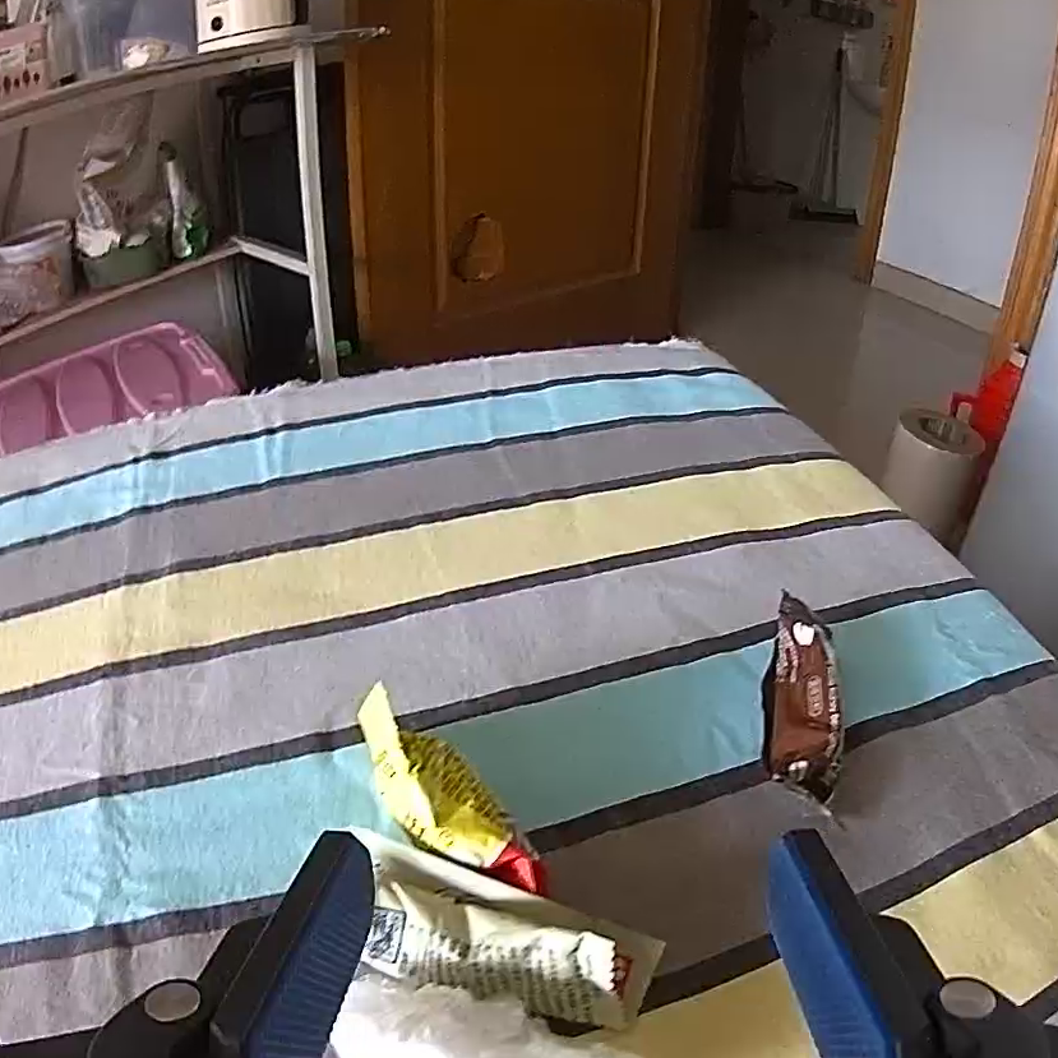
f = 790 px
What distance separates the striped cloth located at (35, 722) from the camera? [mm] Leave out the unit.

221

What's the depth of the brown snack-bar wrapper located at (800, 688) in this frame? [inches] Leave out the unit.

9.2

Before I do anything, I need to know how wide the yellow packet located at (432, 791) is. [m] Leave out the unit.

0.022

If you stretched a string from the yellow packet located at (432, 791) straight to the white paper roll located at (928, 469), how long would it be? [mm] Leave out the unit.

974

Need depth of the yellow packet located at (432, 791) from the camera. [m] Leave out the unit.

0.181

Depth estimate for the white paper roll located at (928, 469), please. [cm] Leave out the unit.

96.7

